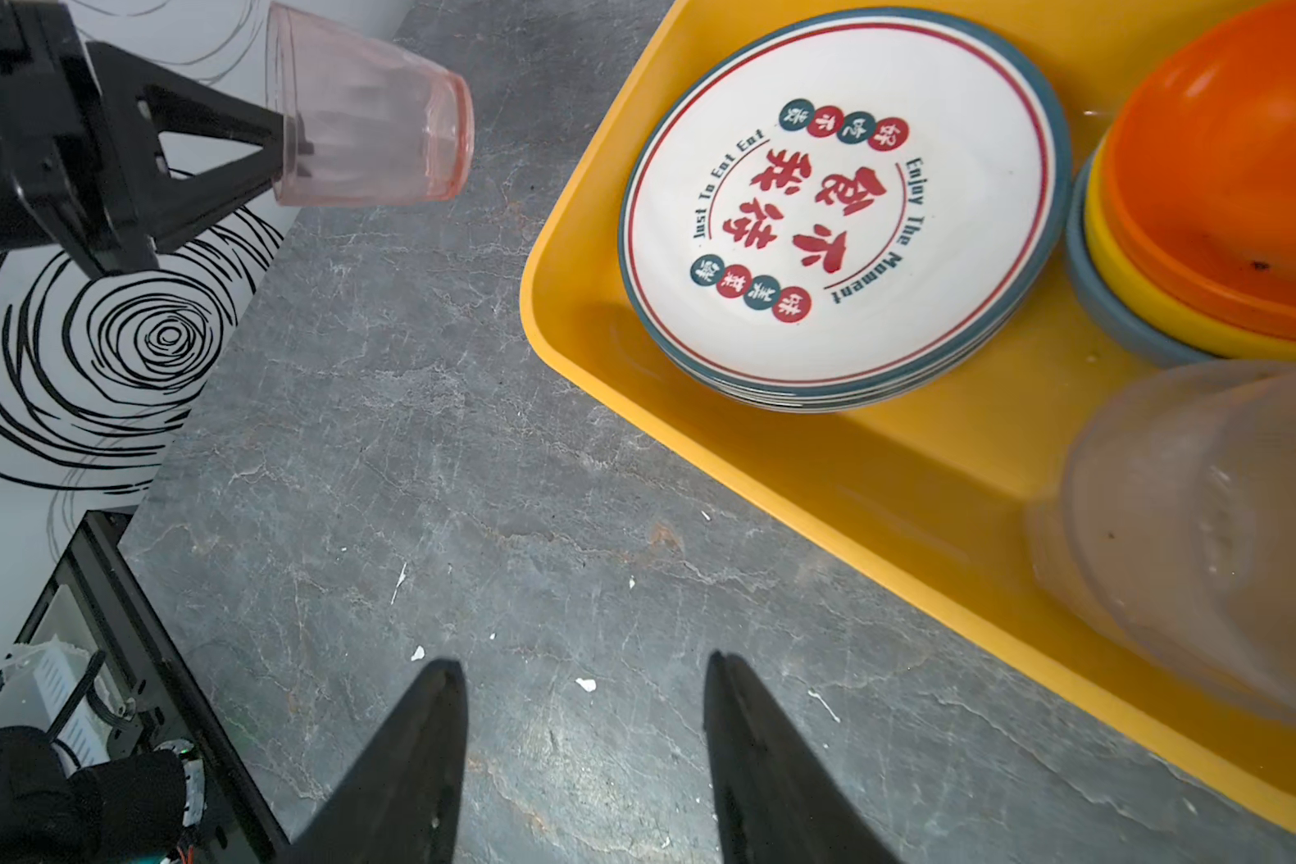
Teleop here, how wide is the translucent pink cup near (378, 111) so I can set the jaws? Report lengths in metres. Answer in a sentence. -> Measured across, the translucent pink cup near (378, 111) comes to 0.087 m.
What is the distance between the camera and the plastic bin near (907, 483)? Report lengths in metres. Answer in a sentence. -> The depth of the plastic bin near (907, 483) is 0.250 m.
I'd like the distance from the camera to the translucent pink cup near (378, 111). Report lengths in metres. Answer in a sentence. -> The z-distance from the camera to the translucent pink cup near (378, 111) is 0.246 m.
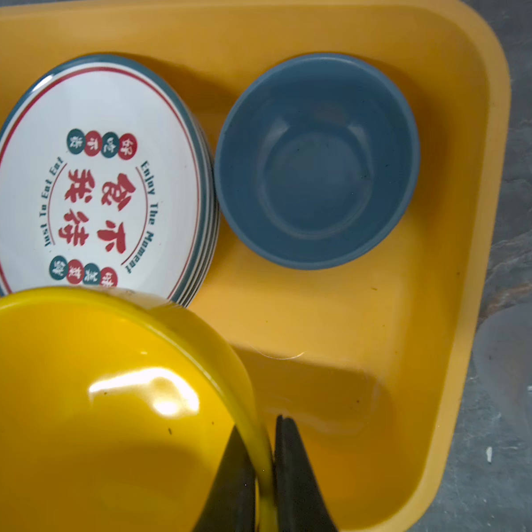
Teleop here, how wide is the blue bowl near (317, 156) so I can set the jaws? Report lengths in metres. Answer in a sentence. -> Measured across, the blue bowl near (317, 156) comes to 0.114 m.
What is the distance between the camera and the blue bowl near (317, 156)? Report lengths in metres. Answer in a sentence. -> The depth of the blue bowl near (317, 156) is 0.196 m.
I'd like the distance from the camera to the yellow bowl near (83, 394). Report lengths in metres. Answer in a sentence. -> The z-distance from the camera to the yellow bowl near (83, 394) is 0.119 m.
